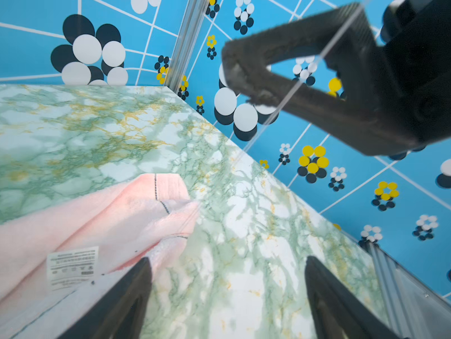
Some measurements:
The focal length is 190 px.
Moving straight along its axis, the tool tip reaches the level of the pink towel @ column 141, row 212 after 0.13 meters.
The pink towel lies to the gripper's left.
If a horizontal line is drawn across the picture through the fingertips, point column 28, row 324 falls below it.
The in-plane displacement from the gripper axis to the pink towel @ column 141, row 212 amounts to 0.11 meters left and 0.08 meters down.
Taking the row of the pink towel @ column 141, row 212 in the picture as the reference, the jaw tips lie below it.
